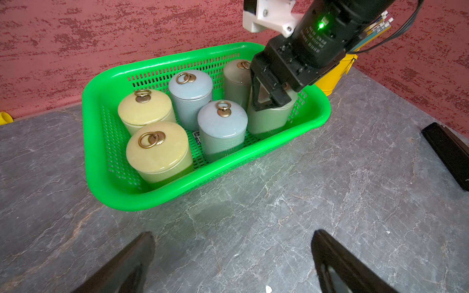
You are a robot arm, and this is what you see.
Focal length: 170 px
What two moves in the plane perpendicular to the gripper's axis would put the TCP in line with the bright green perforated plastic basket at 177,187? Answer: Left: 6.0 centimeters; down: 3.4 centimeters.
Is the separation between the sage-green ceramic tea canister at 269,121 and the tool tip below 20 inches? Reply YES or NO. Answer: YES.
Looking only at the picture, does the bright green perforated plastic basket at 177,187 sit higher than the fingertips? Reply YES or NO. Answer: YES.
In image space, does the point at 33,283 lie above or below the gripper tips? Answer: Below.
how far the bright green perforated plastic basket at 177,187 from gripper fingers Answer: Approximately 10.6 centimeters.
